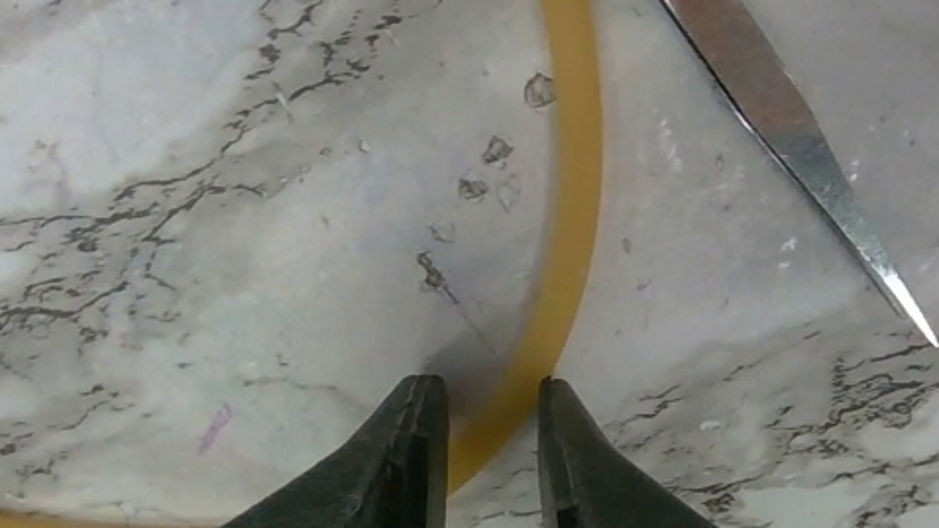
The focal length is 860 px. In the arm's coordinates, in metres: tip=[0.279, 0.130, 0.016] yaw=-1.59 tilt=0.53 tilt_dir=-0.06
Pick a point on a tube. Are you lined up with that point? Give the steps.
Tube: pixel (578, 169)
Spot straight below the gripper: (491, 388)
Gap right in the image: about 0.014 m
Gap up in the image: about 0.040 m
Image right, in the arm's axes = (cos(yaw), sin(yaw)) = (cos(-1.59), sin(-1.59)) = (-0.019, -1.000)
Image up, in the arm's axes = (-sin(yaw), cos(yaw)) = (1.000, -0.019)
Move = gap right * image right + gap up * image up = 0.014 * (-0.019, -1.000) + 0.040 * (1.000, -0.019) = (0.040, -0.015) m
Target = tip + move = (0.279, 0.130) + (0.040, -0.015) = (0.319, 0.115) m
Length of the move = sqrt(0.040^2 + (-0.015)^2) = 0.043 m
Lined up (within 0.02 m)? 0.043 >= 0.02, so no
